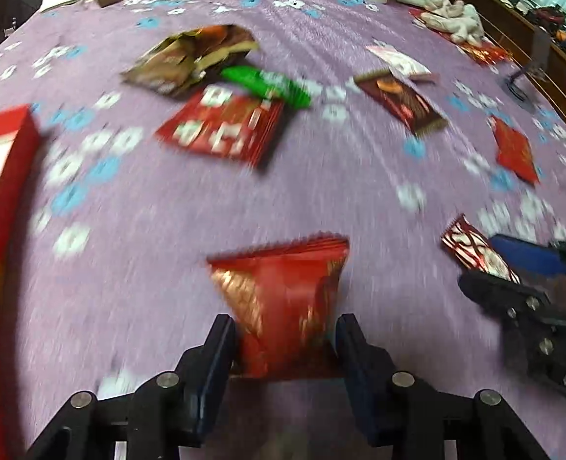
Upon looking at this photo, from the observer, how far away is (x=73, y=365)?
4.08 inches

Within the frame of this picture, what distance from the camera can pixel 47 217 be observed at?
0.14 meters

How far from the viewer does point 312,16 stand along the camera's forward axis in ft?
0.94

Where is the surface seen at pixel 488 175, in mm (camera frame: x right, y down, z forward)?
(170, -48, 206)

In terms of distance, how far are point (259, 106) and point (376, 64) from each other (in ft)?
0.50

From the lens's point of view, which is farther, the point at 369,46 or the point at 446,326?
the point at 369,46

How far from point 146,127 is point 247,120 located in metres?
0.07

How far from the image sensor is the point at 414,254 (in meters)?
0.16

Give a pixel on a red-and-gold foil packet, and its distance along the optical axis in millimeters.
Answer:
[282, 300], 104 millimeters

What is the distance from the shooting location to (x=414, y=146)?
20.3cm

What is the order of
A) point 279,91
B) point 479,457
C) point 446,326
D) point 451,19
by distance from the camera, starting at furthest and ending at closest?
point 451,19, point 279,91, point 446,326, point 479,457

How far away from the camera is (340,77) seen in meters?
0.23

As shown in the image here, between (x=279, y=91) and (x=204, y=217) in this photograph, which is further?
(x=279, y=91)

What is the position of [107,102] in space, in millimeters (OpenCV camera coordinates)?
(-132, -98, 186)

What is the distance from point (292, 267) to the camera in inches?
4.28

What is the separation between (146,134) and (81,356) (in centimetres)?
13.7

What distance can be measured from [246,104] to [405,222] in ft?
0.39

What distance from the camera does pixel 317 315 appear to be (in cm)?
10.2
